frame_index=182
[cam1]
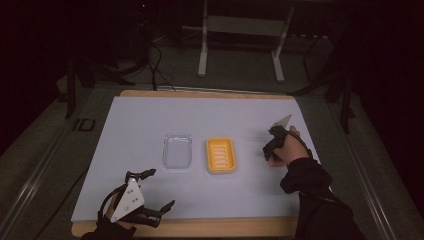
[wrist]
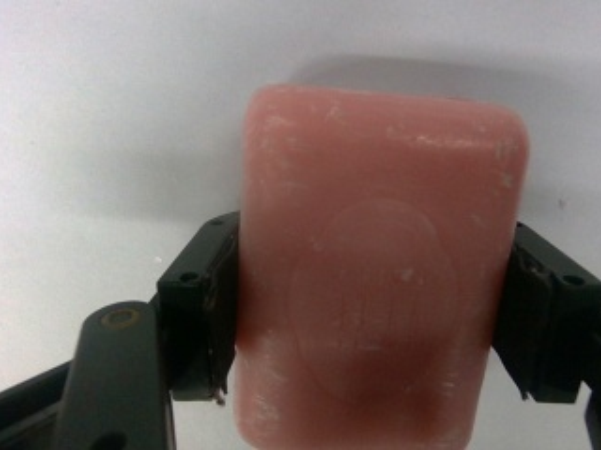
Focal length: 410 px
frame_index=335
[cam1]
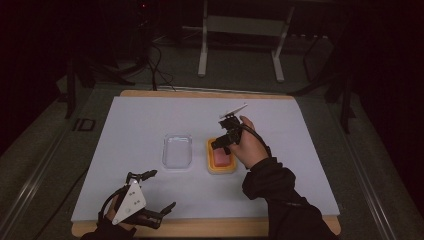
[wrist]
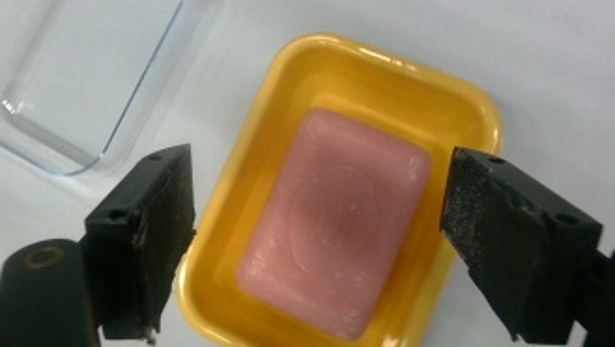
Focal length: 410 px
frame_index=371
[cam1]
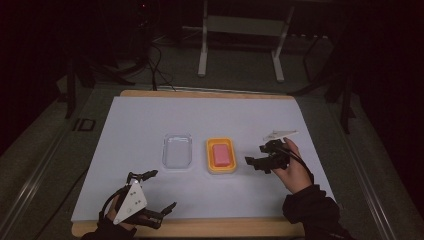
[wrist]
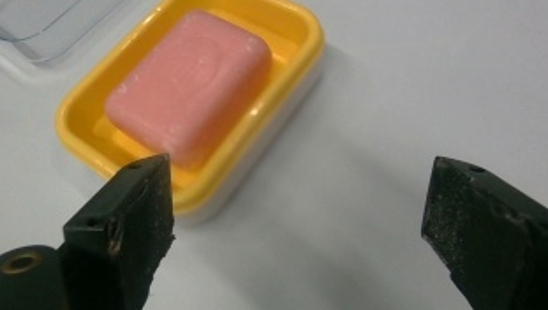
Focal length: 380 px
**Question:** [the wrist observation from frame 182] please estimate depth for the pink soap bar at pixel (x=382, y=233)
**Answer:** Its depth is about 7.2 cm.

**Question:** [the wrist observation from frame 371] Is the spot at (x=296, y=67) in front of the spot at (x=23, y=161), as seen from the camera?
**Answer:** yep

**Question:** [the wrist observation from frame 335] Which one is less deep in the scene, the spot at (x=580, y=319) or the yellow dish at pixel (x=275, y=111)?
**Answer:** Looks like the spot at (x=580, y=319).

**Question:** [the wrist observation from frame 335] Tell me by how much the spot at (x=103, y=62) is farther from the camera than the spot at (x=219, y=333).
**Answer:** Something like 4.7 cm.

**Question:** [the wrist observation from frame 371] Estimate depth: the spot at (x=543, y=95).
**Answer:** Depth: 21.1 cm.

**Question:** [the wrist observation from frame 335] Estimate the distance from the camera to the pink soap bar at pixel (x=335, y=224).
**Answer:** Roughly 14.8 cm.

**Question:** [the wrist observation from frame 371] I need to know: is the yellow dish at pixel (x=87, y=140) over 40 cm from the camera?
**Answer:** nope

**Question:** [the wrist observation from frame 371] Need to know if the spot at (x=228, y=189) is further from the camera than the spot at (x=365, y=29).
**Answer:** nope

